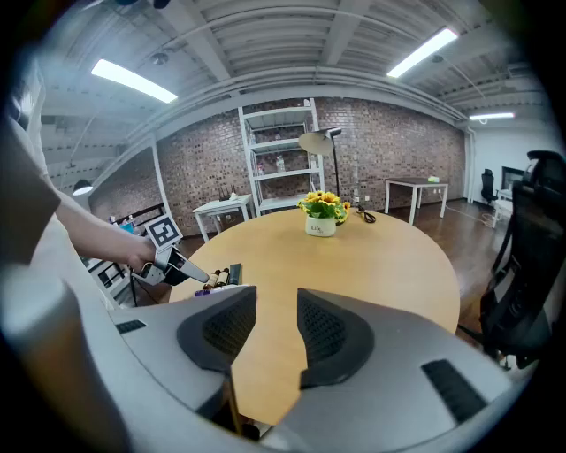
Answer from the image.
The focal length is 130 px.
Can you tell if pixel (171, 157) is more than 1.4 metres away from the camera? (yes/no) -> Yes
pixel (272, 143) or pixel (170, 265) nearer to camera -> pixel (170, 265)
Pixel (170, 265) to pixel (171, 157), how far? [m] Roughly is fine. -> 3.2
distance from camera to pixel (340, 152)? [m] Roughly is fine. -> 2.2
